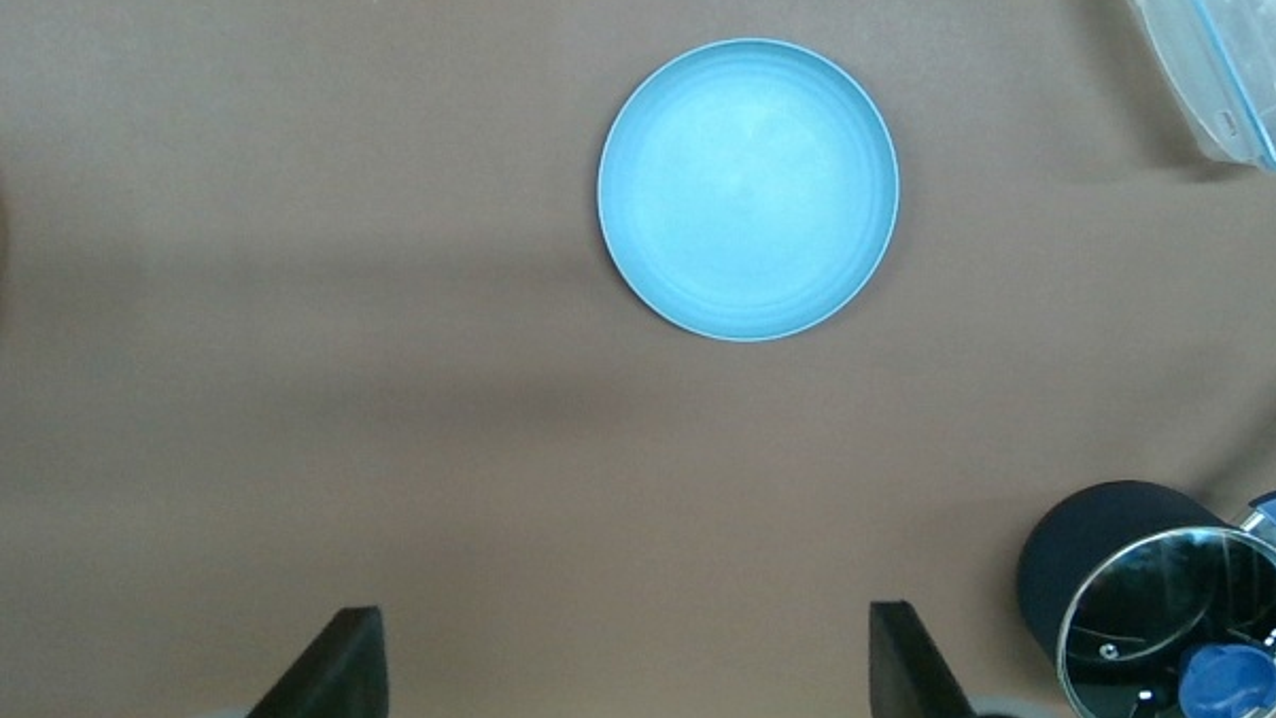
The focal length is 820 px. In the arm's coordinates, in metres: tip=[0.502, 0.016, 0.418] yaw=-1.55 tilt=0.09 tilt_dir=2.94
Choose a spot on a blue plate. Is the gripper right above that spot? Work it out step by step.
Blue plate: at (748, 168)
Going straight down, the gripper lands at: (674, 279)
Offset right in the picture ~ 0.051 m
Offset up in the picture ~ 0.075 m
Picture right, in the arm's axes = (cos(yaw), sin(yaw)) = (cos(-1.55), sin(-1.55)) = (0.021, -1.000)
Picture up, in the arm's axes = (-sin(yaw), cos(yaw)) = (1.000, 0.021)
Move = offset right * picture right + offset up * picture up = 0.051 * (0.021, -1.000) + 0.075 * (1.000, 0.021) = (0.076, -0.049) m
Target = tip + move = (0.502, 0.016) + (0.076, -0.049) = (0.578, -0.033) m
Length of the move = sqrt(0.076**2 + (-0.049)**2) = 0.090 m
Lined up (within 0.02 m)? 0.090 >= 0.02, so no
